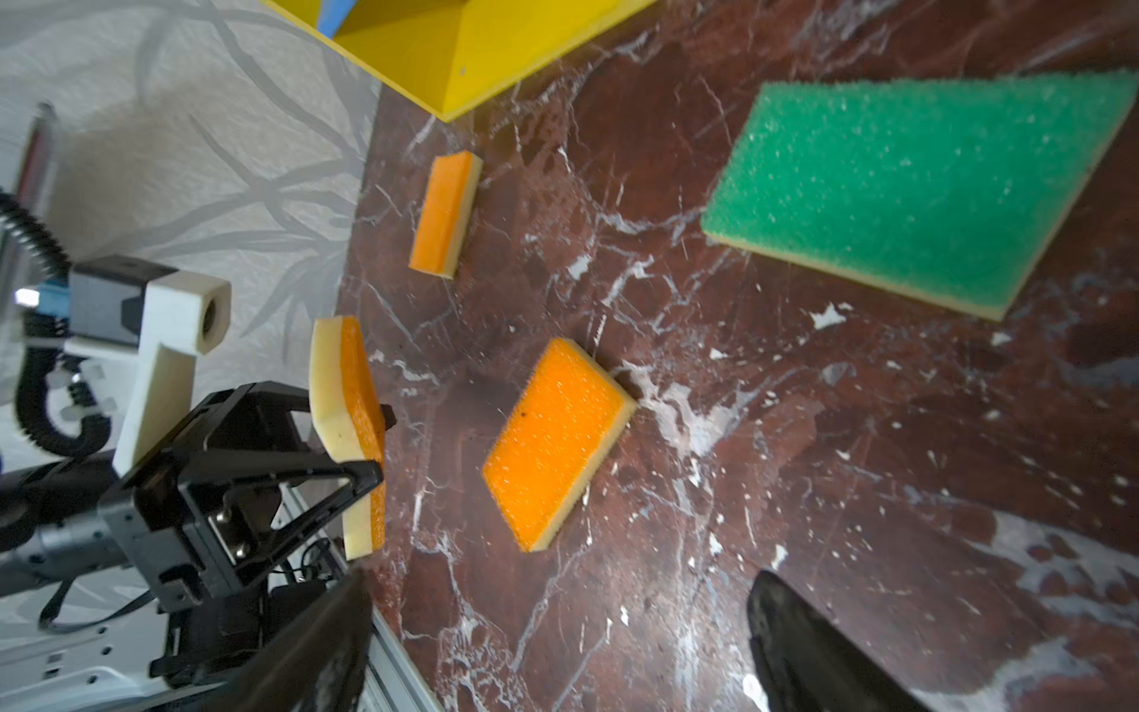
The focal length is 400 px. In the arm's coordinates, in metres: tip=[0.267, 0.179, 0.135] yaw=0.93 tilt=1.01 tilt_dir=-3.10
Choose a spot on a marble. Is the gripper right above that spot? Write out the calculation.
Marble: at (899, 451)
Spot straight below the gripper: (755, 533)
Error right in the picture ≈ 0.056 m
Error up in the picture ≈ 0.033 m
Picture right, in the arm's axes = (cos(yaw), sin(yaw)) = (cos(0.93), sin(0.93)) = (0.598, 0.802)
Picture up, in the arm's axes = (-sin(yaw), cos(yaw)) = (-0.802, 0.598)
Move = error right × picture right + error up × picture up = 0.056 × (0.598, 0.802) + 0.033 × (-0.802, 0.598) = (0.007, 0.065) m
Target = tip + move = (0.267, 0.179) + (0.007, 0.065) = (0.274, 0.244) m
Length of the move = √(0.007² + 0.065²) = 0.065 m
Lined up (within 0.02 m)? 0.065 ≥ 0.02, so no
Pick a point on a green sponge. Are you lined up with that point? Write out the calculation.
Green sponge: at (911, 186)
Spot straight below the gripper: (755, 533)
Error right in the picture ≈ 0.075 m
Error up in the picture ≈ 0.120 m
Picture right, in the arm's axes = (cos(yaw), sin(yaw)) = (cos(0.93), sin(0.93)) = (0.598, 0.802)
Picture up, in the arm's axes = (-sin(yaw), cos(yaw)) = (-0.802, 0.598)
Move = error right × picture right + error up × picture up = 0.075 × (0.598, 0.802) + 0.120 × (-0.802, 0.598) = (-0.051, 0.132) m
Target = tip + move = (0.267, 0.179) + (-0.051, 0.132) = (0.216, 0.311) m
Length of the move = √((-0.051)² + 0.132²) = 0.142 m
Lined up (within 0.02 m)? 0.142 ≥ 0.02, so no
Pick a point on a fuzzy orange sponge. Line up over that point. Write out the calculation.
Fuzzy orange sponge: at (571, 413)
Spot straight below the gripper: (755, 533)
Error right in the picture ≈ -0.094 m
Error up in the picture ≈ 0.056 m
Picture right, in the arm's axes = (cos(yaw), sin(yaw)) = (cos(0.93), sin(0.93)) = (0.598, 0.802)
Picture up, in the arm's axes = (-sin(yaw), cos(yaw)) = (-0.802, 0.598)
Move = error right × picture right + error up × picture up = -0.094 × (0.598, 0.802) + 0.056 × (-0.802, 0.598) = (-0.101, -0.042) m
Target = tip + move = (0.267, 0.179) + (-0.101, -0.042) = (0.166, 0.137) m
Length of the move = √((-0.101)² + (-0.042)²) = 0.109 m
Already lined up (within 0.02 m)? 0.109 ≥ 0.02, so no
